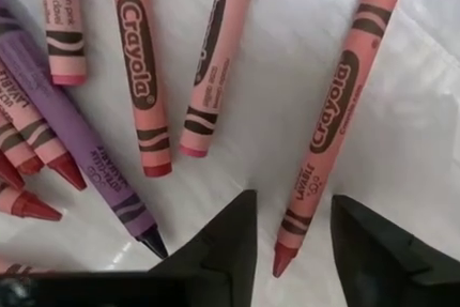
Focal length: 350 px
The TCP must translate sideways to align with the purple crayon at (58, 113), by 68 millimetres left.
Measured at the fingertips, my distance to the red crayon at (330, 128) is 28 millimetres.
